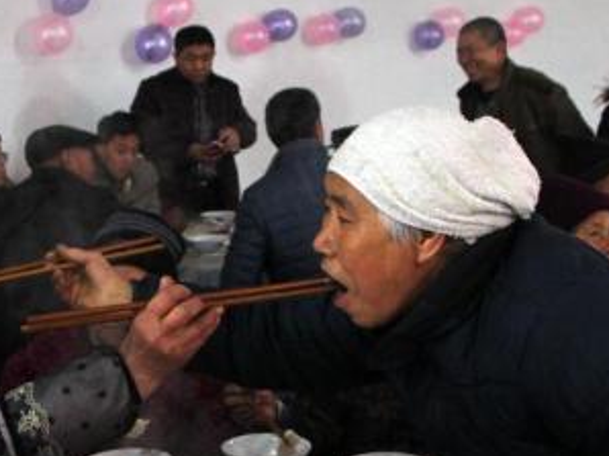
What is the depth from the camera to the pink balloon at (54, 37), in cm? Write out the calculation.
Opposite edges: (29, 32), (73, 32)
Real size across the line of sight: about 30.1 cm
Apparent size = 73 - 29 = 44 px
Focal length: about 1140 px
Distance from the camera = focal length * real size / apparent size = 1140 * 30.1 / 44 = 779.9 cm
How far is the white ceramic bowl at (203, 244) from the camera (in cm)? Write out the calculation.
Opposite edges: (184, 241), (229, 241)
Real size across the line of sight: about 22.8 cm
Apparent size = 229 - 184 = 45 px
Distance from the camera = focal length * real size / apparent size = 1140 * 22.8 / 45 = 577.6 cm
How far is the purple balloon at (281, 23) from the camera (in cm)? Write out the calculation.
Opposite edges: (260, 20), (298, 20)
Real size across the line of sight: about 28.8 cm
Apparent size = 298 - 260 = 38 px
Distance from the camera = focal length * real size / apparent size = 1140 * 28.8 / 38 = 864.0 cm
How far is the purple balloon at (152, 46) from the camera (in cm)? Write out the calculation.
Opposite edges: (152, 23), (152, 64)
Real size across the line of sight: about 29.6 cm
Apparent size = 64 - 23 = 41 px
Distance from the camera = focal length * real size / apparent size = 1140 * 29.6 / 41 = 823.0 cm
